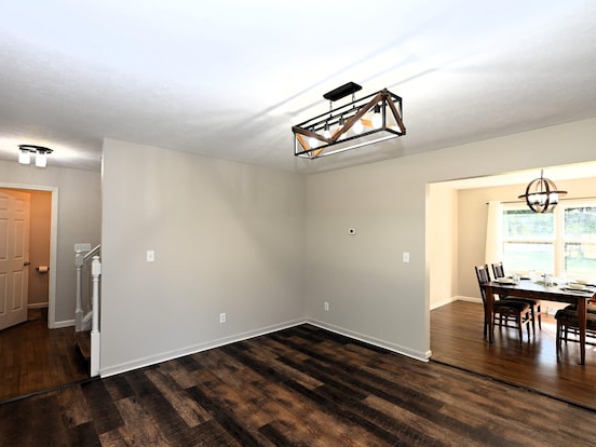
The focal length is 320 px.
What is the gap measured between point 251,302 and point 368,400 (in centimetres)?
213

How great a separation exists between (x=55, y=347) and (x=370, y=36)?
479 centimetres

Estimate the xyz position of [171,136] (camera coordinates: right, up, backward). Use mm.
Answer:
(-1298, 885, -3204)

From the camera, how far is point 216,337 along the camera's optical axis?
407 cm

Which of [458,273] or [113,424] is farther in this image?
[458,273]

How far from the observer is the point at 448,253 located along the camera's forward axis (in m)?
7.05

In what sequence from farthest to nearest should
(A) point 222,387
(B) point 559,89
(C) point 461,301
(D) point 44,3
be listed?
1. (C) point 461,301
2. (A) point 222,387
3. (B) point 559,89
4. (D) point 44,3

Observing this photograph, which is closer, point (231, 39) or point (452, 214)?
point (231, 39)

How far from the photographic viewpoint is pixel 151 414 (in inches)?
99.7

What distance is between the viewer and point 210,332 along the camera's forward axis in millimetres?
4008

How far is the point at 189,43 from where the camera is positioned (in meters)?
1.63

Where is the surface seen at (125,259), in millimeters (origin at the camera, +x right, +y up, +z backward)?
(-1851, -388, -3334)

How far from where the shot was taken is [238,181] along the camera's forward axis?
435 centimetres

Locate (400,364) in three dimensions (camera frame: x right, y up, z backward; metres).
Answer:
(1.13, -1.58, -3.65)

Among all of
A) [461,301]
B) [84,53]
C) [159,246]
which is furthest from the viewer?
[461,301]

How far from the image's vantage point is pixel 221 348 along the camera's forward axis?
4.00 m

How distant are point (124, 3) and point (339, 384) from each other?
3269 mm

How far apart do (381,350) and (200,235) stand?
8.83ft

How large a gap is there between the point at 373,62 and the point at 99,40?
1.45 m

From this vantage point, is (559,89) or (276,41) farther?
(559,89)

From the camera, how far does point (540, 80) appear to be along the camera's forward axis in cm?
211

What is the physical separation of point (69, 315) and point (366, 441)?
184 inches

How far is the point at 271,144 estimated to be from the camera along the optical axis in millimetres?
3476
